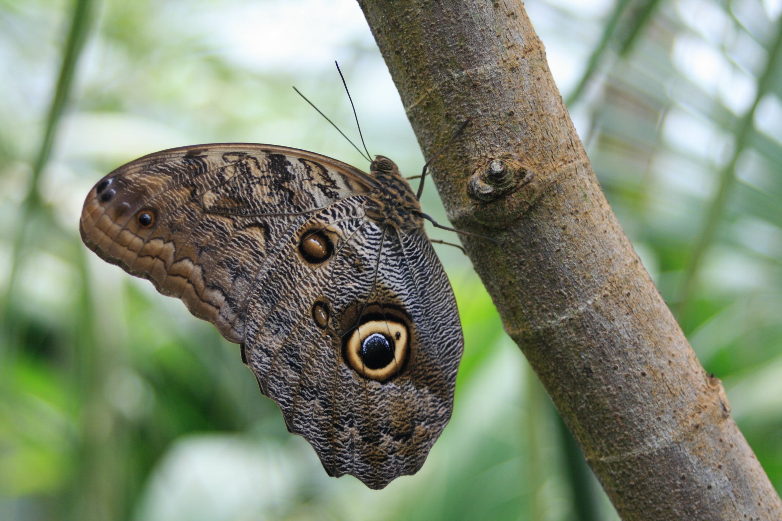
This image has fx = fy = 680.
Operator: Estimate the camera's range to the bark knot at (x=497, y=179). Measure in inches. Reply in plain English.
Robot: About 6.5 inches from the camera.
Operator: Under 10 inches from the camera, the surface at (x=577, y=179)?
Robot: Yep
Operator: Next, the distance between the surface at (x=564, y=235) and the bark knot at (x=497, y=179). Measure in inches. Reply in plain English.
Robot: It's about 0.9 inches.
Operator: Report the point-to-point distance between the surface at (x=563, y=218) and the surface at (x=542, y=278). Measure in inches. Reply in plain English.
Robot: About 0.6 inches.
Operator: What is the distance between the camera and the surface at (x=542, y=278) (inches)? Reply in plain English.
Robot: It's 6.7 inches away.
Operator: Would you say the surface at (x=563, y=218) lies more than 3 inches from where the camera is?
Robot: Yep
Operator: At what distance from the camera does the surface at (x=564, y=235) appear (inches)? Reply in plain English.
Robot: The depth is 6.6 inches.
